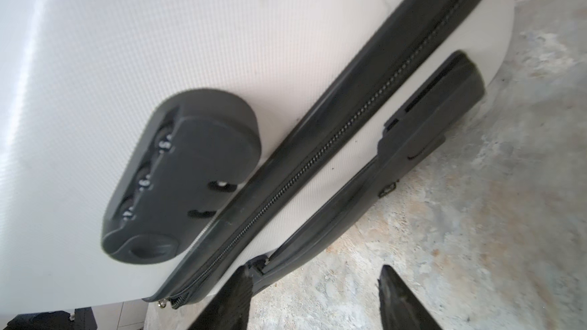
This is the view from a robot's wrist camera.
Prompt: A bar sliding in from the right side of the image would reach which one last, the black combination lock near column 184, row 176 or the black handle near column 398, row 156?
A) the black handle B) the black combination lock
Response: B

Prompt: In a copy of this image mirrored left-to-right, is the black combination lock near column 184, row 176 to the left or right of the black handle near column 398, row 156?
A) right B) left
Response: A

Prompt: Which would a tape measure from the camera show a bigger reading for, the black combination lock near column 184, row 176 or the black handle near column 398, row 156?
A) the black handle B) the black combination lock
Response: A

